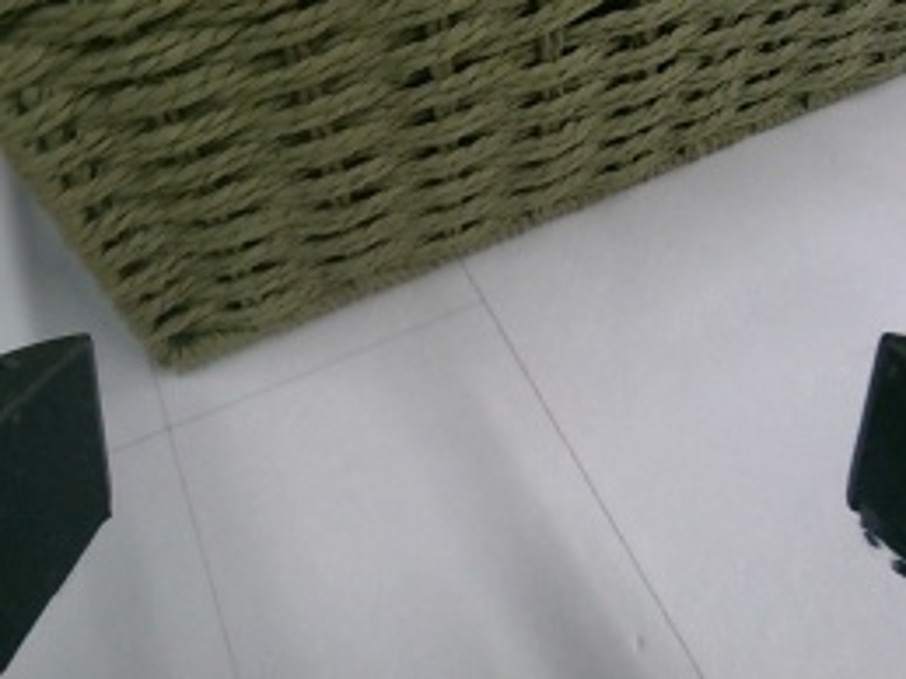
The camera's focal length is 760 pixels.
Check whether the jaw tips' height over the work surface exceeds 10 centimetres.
No.
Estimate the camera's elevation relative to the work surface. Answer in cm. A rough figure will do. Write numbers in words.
Eighteen centimetres.
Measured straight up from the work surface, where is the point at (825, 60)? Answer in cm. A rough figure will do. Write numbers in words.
Two centimetres.
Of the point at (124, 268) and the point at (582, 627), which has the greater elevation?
The point at (124, 268).
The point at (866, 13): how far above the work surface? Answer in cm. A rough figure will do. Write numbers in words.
Four centimetres.
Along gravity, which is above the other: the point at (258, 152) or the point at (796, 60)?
The point at (258, 152).
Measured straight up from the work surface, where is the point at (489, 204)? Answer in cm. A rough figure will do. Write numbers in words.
Two centimetres.
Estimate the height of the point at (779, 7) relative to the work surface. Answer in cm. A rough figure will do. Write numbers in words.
Five centimetres.
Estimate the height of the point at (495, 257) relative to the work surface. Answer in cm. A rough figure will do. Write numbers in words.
Zero centimetres.
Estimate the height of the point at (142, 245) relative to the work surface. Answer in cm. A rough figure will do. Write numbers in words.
Five centimetres.
